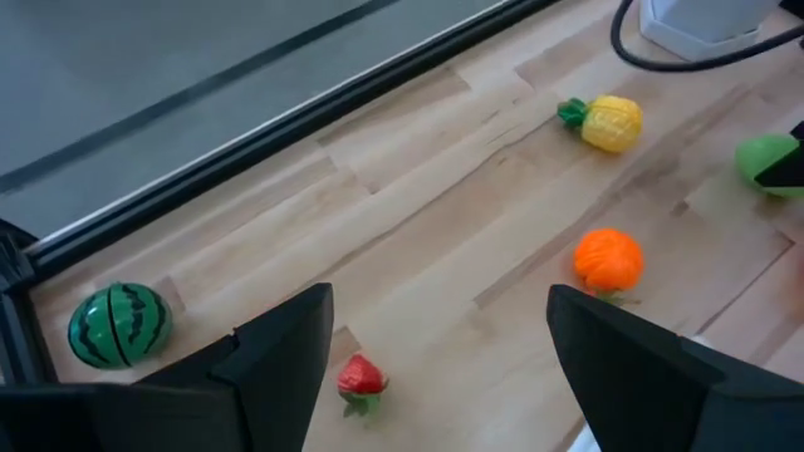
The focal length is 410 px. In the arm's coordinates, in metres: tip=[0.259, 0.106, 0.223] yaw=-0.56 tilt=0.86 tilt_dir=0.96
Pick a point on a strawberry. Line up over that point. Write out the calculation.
Strawberry: pixel (361, 376)
Spot straight below the gripper: (404, 400)
Gap right in the image ≈ -0.032 m
Gap up in the image ≈ 0.014 m
Image right, in the arm's axes = (cos(yaw), sin(yaw)) = (cos(-0.56), sin(-0.56)) = (0.847, -0.531)
Image up, in the arm's axes = (-sin(yaw), cos(yaw)) = (0.531, 0.847)
Move = gap right · image right + gap up · image up = -0.032 · (0.847, -0.531) + 0.014 · (0.531, 0.847) = (-0.020, 0.029) m
New position = tip + move = (0.259, 0.106) + (-0.020, 0.029) = (0.239, 0.135) m
Length of the move = √((-0.020)² + 0.029²) = 0.035 m
Already lined up (within 0.02 m)? 0.035 ≥ 0.02, so no
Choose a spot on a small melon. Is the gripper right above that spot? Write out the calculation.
Small melon: pixel (119, 323)
Spot straight below the gripper: (404, 400)
Gap right in the image ≈ -0.198 m
Gap up in the image ≈ 0.043 m
Image right, in the arm's axes = (cos(yaw), sin(yaw)) = (cos(-0.56), sin(-0.56)) = (0.847, -0.531)
Image up, in the arm's axes = (-sin(yaw), cos(yaw)) = (0.531, 0.847)
Move = gap right · image right + gap up · image up = -0.198 · (0.847, -0.531) + 0.043 · (0.531, 0.847) = (-0.145, 0.142) m
New position = tip + move = (0.259, 0.106) + (-0.145, 0.142) = (0.114, 0.248) m
Length of the move = √((-0.145)² + 0.142²) = 0.203 m
Lined up (within 0.02 m)? 0.203 ≥ 0.02, so no
